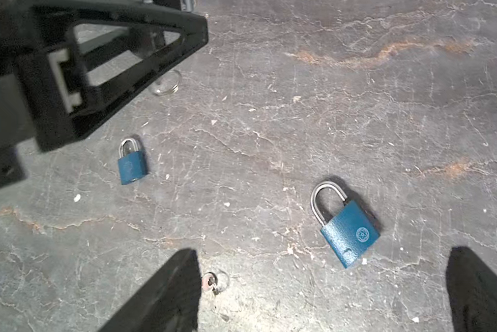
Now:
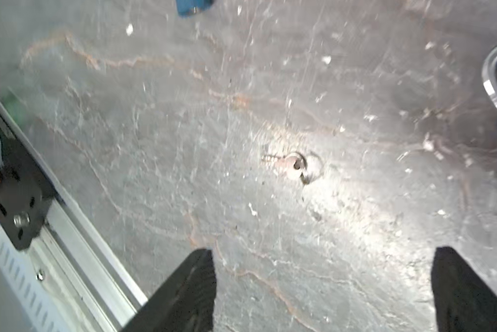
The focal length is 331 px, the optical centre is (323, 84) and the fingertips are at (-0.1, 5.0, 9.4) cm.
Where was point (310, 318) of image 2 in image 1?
out of view
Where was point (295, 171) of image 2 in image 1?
[209, 286]
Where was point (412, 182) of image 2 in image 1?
[283, 276]
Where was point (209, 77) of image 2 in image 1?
[144, 227]
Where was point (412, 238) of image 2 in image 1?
[286, 316]
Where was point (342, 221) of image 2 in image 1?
[243, 316]
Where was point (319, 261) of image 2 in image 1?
out of view
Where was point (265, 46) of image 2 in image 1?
[186, 199]
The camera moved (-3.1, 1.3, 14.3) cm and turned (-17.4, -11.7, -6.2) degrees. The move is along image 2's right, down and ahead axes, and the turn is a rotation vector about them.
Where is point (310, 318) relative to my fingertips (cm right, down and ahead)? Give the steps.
In image 1: out of view, so can't triangulate
Depth ~ 19.8 cm
Right of the camera ~ -0.8 cm
Down from the camera ~ 13.2 cm
Offset = (right, down, depth) - fingertips = (-0.8, 13.2, 19.8) - (-0.1, 5.0, 9.4) = (-0.7, 8.2, 10.4) cm
If I closed now, would that point be between the fingertips? no
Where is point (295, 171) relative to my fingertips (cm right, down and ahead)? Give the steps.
In image 1: (209, 286)
Lens distortion: small
Corrected for the turn = (209, 286) rotated by (17.4, 11.7, 6.2) degrees = (277, 153)
Shift in x = 277 - 295 = -18 px
Pixels from centre = 277 - 323 = -46 px
Depth = (focal length * move right - pixels from centre * move ahead) / shift = (331 * (-3.1) - (-46) * 14.3) / (-18) = (-1026.1 - (-657.8)) / (-18) = -368.3 / (-18) = 20.5 cm
Right of the camera ~ -1.8 cm
Down from the camera ~ 5.1 cm
Offset = (right, down, depth) - fingertips = (-1.8, 5.1, 20.5) - (-0.1, 5.0, 9.4) = (-1.7, 0.1, 11.1) cm
If I closed now, would that point be between the fingertips? no
